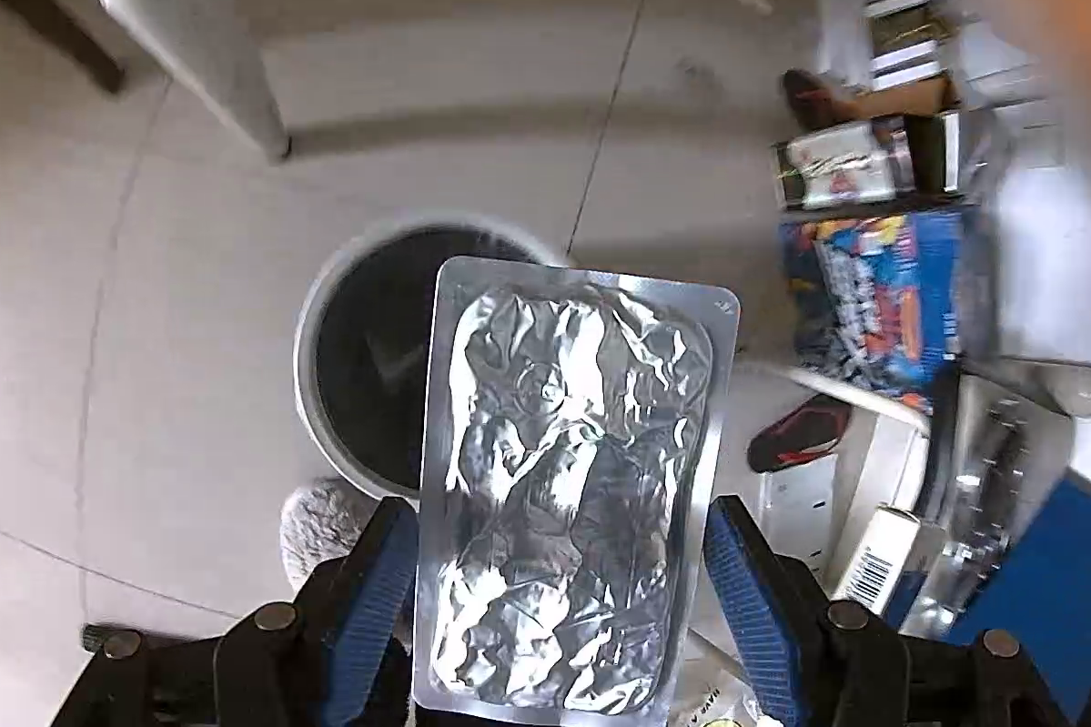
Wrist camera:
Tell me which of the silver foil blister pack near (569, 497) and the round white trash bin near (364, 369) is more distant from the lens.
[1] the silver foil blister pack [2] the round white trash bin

[2]

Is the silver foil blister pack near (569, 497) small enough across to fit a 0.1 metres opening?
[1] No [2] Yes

[2]

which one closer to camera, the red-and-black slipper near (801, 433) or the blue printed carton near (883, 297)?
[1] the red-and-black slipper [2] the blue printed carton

[2]

